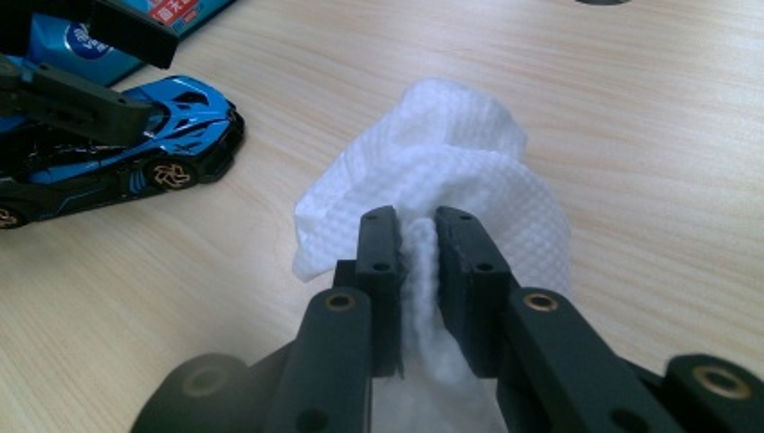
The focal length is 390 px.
Which is nearer in depth, the white wipe or the wheel at pixel [170, 175]? The white wipe is closer.
The car is how far from the camera? Its depth is about 0.184 metres.
How long is the wheel at pixel [170, 175] in actual size? 0.024 metres.
